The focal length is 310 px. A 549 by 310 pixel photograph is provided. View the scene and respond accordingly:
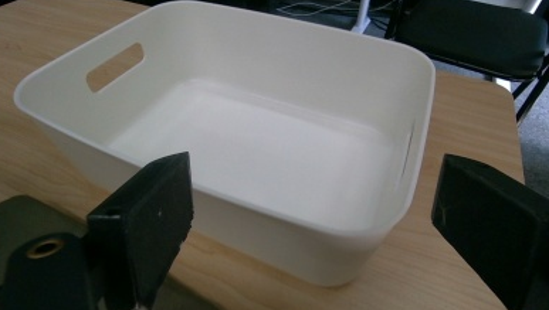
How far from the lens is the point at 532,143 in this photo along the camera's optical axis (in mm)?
1149

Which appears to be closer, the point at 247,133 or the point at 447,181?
the point at 447,181

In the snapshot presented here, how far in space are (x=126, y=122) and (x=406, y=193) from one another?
281 millimetres

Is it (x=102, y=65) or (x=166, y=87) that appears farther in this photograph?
(x=102, y=65)

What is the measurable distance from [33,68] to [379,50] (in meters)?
0.43

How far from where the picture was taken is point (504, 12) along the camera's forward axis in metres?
0.91

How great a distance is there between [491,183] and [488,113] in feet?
1.11

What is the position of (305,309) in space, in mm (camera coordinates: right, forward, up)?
(21, 206, -105)

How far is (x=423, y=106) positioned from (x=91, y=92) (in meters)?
0.27

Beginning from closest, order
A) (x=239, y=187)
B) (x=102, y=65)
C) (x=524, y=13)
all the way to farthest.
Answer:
(x=239, y=187) < (x=102, y=65) < (x=524, y=13)

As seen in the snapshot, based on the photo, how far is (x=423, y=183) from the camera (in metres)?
0.28

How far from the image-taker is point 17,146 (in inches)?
12.23

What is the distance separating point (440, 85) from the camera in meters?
0.38

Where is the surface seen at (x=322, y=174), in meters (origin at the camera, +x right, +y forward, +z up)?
(0.044, 0.282, -0.018)

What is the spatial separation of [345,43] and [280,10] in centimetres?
180.3

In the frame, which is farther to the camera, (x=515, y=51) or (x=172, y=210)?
(x=515, y=51)

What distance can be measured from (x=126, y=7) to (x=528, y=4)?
1.41 m

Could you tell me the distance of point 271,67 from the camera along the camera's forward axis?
332 millimetres

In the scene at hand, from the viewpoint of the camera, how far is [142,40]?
0.30 meters

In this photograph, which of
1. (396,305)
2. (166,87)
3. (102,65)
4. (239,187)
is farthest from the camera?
(102,65)

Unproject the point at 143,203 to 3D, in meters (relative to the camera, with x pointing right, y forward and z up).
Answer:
(-0.029, 0.068, -0.011)

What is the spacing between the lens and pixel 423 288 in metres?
0.21

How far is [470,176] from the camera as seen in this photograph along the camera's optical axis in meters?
0.08
